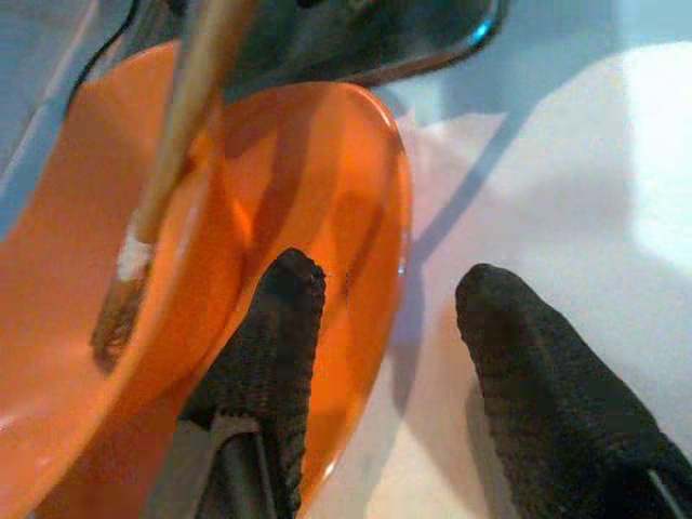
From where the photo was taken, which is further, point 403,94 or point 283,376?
point 403,94

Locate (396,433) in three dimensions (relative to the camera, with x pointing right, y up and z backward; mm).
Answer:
(12, -43, -112)

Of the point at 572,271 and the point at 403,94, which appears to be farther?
the point at 403,94

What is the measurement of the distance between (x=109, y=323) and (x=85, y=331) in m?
0.041

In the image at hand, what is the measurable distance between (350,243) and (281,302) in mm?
65

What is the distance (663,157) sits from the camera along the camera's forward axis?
0.352 feet

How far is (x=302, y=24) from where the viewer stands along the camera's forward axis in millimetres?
223

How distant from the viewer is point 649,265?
9.9cm

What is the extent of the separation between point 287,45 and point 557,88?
0.148 metres

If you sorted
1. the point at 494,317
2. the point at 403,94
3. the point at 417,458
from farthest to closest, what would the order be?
the point at 403,94, the point at 417,458, the point at 494,317

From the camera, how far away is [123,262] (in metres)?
0.139

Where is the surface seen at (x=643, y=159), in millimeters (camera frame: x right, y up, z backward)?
(75, 27, -110)

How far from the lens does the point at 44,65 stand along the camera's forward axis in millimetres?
423

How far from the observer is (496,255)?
0.389 feet

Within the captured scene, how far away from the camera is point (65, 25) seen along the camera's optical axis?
429mm

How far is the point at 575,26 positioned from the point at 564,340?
0.113 meters

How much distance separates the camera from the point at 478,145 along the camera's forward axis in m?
0.136

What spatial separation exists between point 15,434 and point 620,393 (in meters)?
0.203

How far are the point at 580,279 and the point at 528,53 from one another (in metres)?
0.079

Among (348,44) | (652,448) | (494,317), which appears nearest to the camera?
(652,448)

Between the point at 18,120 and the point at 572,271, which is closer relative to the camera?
the point at 572,271

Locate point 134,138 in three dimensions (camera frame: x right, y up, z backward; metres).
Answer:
(-0.099, 0.059, -0.199)

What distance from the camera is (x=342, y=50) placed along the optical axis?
190 mm
